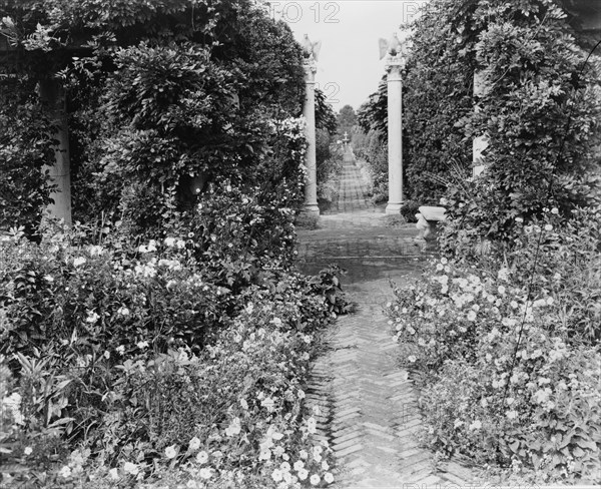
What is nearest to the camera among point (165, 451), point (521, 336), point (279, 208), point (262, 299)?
point (165, 451)

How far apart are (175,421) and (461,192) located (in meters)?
3.99

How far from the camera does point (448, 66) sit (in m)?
7.75

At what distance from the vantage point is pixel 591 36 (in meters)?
6.00

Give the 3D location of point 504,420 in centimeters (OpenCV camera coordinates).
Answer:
(112, 97, 333)

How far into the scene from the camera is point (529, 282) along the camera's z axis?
4484 millimetres

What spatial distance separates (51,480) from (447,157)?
35.9ft

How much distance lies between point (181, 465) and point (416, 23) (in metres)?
13.3

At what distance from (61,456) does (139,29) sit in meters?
4.49

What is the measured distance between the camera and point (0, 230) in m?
6.28

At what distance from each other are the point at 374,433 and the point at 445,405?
50cm

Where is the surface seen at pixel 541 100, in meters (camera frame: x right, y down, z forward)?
(2.16, -1.29, 5.43)

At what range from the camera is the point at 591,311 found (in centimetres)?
404

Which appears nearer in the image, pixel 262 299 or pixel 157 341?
pixel 157 341

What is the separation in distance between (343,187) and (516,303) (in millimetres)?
19450

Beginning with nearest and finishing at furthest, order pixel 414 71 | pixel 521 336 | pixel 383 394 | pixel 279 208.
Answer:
1. pixel 521 336
2. pixel 383 394
3. pixel 279 208
4. pixel 414 71

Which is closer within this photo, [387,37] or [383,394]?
[383,394]

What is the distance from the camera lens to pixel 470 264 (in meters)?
5.69

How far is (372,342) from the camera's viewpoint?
220 inches

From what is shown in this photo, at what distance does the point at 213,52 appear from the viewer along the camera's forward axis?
635 centimetres

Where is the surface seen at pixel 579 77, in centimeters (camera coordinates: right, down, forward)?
(262, -157, 570)

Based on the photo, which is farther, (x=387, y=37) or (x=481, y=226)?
(x=387, y=37)

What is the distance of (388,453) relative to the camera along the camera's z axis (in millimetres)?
3547
